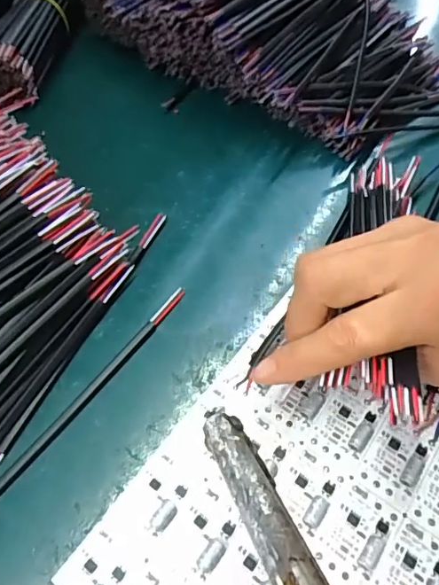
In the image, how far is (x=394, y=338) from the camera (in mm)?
195

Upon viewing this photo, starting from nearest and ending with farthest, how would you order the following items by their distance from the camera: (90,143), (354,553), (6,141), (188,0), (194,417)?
1. (354,553)
2. (194,417)
3. (6,141)
4. (188,0)
5. (90,143)

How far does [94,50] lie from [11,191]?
21.4 centimetres

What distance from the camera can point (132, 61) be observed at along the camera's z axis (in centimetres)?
40.4

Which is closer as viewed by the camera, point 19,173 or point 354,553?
point 354,553

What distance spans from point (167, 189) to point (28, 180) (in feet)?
0.303

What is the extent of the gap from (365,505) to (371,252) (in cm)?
10.9

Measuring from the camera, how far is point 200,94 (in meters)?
0.384

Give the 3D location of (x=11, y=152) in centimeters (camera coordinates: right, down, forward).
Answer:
(-11.4, -7.7, 27.0)

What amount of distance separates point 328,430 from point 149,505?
8.8 cm

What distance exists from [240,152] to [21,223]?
0.165 m

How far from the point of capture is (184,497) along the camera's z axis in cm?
21.8

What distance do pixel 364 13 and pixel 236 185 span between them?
0.571ft

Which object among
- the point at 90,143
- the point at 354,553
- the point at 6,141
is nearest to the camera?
the point at 354,553

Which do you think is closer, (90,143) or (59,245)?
(59,245)

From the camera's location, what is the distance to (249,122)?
1.200 feet

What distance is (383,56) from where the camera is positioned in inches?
14.44

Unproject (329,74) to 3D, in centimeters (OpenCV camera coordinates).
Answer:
(7.5, -15.0, 34.3)

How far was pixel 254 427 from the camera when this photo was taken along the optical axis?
23.6cm

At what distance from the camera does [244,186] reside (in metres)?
0.334

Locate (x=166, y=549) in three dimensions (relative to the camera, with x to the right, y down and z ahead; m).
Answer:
(-0.022, 0.106, 0.207)

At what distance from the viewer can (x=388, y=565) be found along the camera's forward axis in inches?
8.07

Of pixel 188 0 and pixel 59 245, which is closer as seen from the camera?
pixel 59 245
